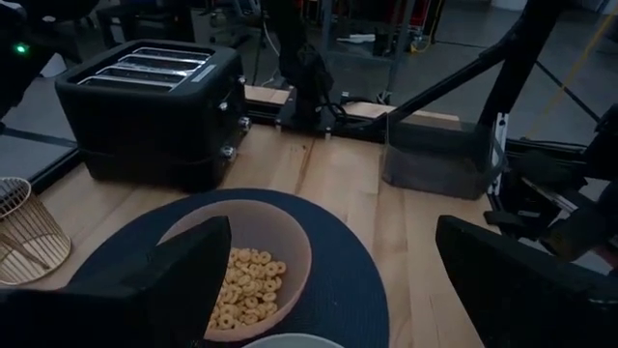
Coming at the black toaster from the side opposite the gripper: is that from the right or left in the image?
left
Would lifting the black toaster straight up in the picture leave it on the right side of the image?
no
